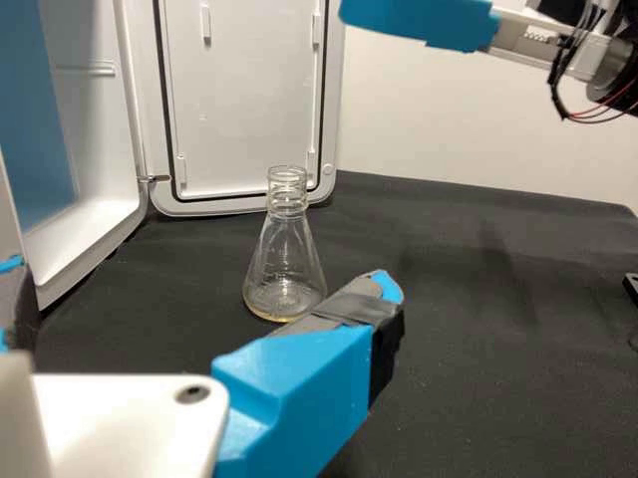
How far is the spot at (143, 152) from where the picture was taken? about 568 mm
Give a pixel on the flask, and its distance along the optical axis in mm. (284, 261), 398 mm
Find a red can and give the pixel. No red can in view, so I can't say.
From this vantage point, how far off is the spot at (558, 206)? about 755 mm
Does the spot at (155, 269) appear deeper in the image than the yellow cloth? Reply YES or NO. There isn't a yellow cloth in this view.
